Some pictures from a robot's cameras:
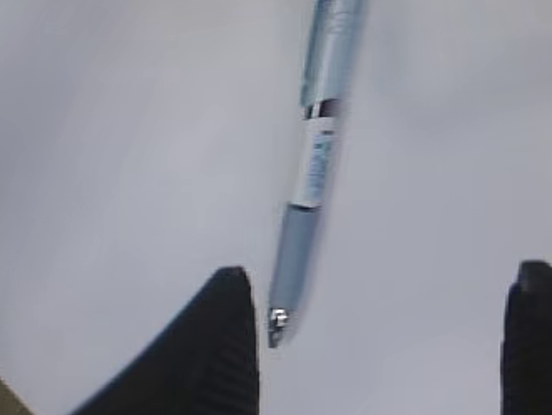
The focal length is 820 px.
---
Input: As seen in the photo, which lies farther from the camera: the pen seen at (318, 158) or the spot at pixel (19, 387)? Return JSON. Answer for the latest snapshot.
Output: {"estimate": "spot at pixel (19, 387)"}
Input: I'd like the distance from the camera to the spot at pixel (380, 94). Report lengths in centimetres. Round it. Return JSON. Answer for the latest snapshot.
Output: {"estimate_cm": 29}
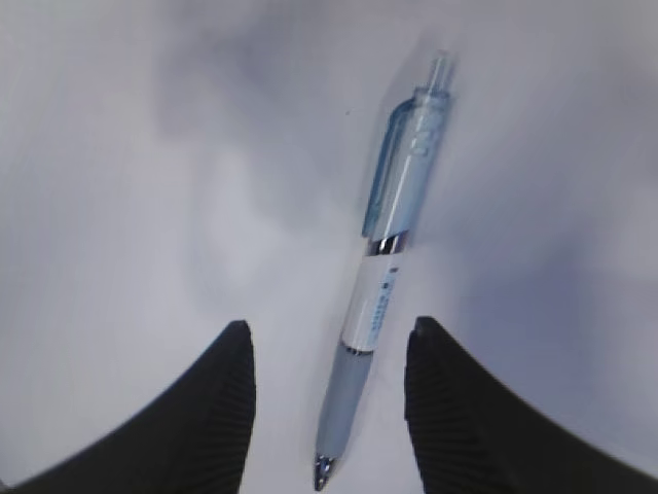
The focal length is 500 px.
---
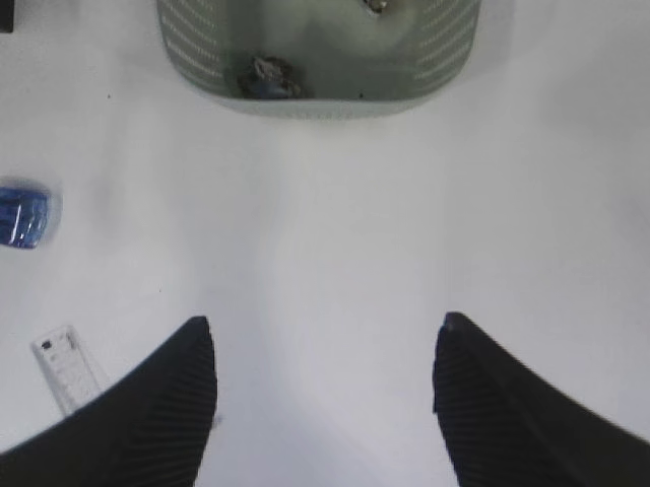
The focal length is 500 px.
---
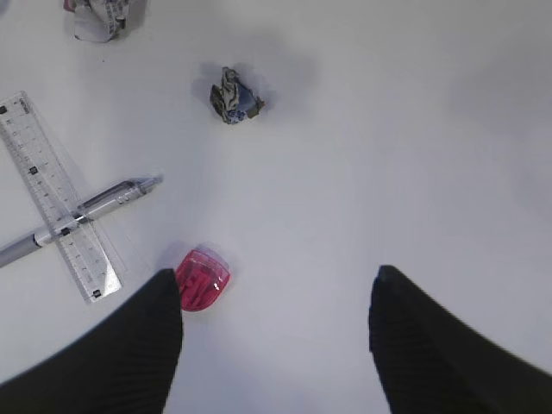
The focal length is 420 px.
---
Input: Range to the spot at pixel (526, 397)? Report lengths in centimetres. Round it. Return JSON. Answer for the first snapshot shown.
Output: {"estimate_cm": 10}
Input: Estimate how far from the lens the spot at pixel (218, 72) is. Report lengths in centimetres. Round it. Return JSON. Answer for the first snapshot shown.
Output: {"estimate_cm": 32}
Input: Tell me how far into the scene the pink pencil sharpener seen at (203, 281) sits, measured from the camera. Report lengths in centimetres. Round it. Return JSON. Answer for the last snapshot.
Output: {"estimate_cm": 31}
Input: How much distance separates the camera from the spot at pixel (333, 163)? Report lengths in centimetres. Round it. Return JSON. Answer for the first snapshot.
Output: {"estimate_cm": 31}
